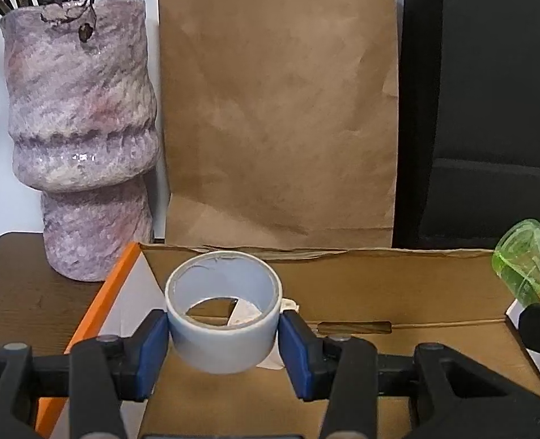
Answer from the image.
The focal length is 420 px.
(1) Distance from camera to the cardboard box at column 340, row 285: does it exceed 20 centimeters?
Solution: Yes
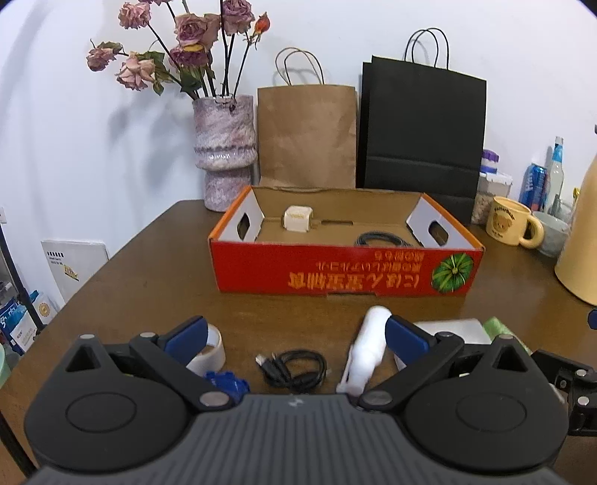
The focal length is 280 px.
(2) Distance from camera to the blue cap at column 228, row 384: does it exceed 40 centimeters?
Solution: No
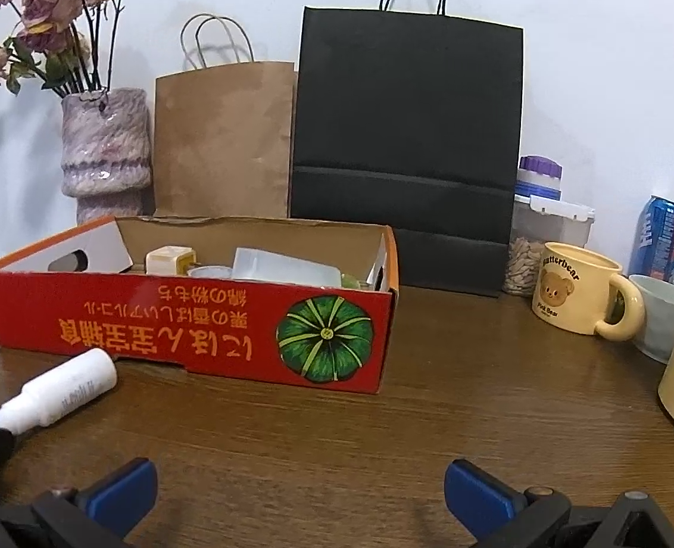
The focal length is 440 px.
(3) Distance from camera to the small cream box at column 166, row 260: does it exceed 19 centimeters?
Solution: Yes
